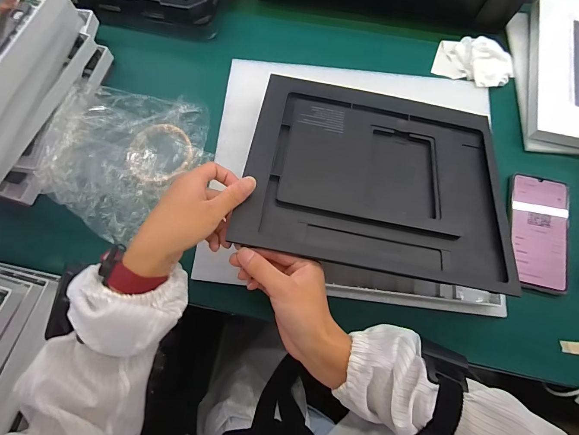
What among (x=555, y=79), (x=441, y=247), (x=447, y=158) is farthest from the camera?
(x=555, y=79)

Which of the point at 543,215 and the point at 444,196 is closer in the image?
the point at 444,196

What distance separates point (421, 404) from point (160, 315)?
0.739 ft

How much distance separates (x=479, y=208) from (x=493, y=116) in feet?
0.581

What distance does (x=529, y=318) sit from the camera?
392mm

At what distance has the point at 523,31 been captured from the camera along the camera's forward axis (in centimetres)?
48.6

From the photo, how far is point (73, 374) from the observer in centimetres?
26.4

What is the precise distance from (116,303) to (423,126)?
386 mm

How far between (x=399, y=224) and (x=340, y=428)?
346 millimetres

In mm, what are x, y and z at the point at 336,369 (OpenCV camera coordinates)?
(40, 129, 276)

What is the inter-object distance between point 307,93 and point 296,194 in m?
0.152

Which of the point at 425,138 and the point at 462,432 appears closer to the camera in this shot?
the point at 462,432

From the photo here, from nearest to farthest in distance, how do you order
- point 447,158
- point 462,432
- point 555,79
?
point 462,432 < point 447,158 < point 555,79

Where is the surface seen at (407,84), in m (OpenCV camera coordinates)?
(0.166, -0.187, 0.454)

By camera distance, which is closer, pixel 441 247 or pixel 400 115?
pixel 441 247

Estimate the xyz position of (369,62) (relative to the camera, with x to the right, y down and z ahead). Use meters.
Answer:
(0.126, -0.244, 0.510)

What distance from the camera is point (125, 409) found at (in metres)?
0.289

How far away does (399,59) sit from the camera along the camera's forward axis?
1.661 ft

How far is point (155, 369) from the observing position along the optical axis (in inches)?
27.09

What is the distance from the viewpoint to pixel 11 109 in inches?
13.90

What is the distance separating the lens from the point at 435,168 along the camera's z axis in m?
0.384

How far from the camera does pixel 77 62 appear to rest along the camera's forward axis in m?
0.434

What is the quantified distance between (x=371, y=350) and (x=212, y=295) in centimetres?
20.9
